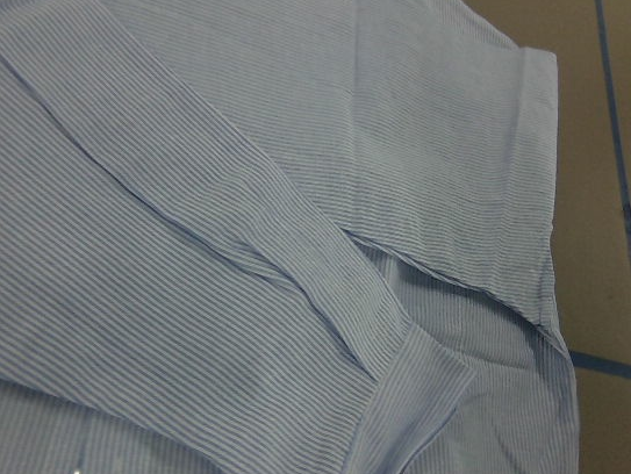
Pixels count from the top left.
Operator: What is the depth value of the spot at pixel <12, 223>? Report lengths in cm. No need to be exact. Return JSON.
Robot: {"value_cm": 22}
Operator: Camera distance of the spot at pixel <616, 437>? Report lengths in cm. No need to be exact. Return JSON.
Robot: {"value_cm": 35}
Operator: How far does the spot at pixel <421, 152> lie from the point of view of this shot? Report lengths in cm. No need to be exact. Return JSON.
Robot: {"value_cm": 35}
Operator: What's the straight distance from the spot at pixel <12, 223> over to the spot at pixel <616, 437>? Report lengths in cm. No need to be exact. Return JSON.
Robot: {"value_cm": 37}
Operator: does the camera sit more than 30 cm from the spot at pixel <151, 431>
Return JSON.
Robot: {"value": false}
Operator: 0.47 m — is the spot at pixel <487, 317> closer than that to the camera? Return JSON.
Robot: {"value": true}
